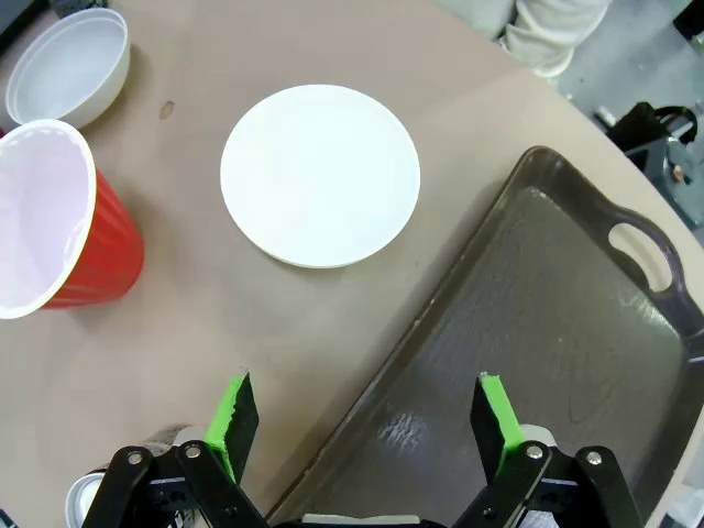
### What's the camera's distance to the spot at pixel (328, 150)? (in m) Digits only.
0.224

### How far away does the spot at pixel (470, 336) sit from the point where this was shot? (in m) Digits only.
0.257

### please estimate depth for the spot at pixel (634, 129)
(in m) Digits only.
1.129

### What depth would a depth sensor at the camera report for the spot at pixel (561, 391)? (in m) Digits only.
0.258

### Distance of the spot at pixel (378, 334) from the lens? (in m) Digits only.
0.253

